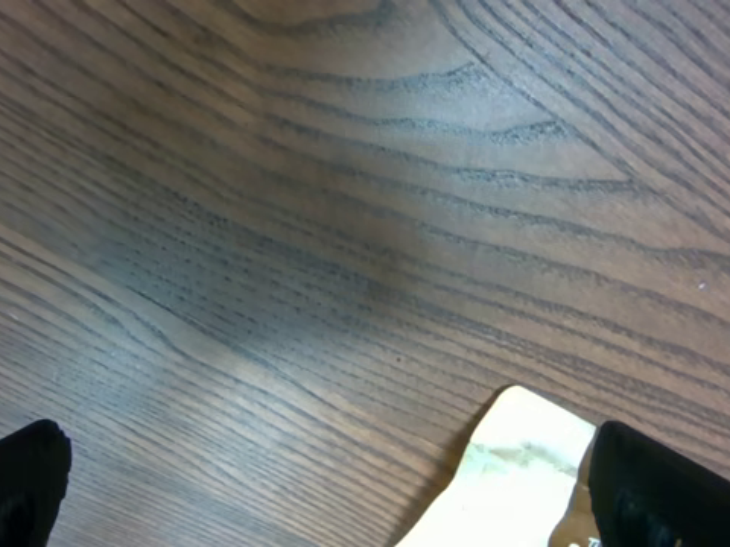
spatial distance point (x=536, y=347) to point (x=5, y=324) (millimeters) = 198
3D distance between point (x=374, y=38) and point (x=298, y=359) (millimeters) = 113
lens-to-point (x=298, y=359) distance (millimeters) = 185
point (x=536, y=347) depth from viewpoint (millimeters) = 191
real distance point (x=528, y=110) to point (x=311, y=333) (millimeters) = 105
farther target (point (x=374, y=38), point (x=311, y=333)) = point (x=311, y=333)
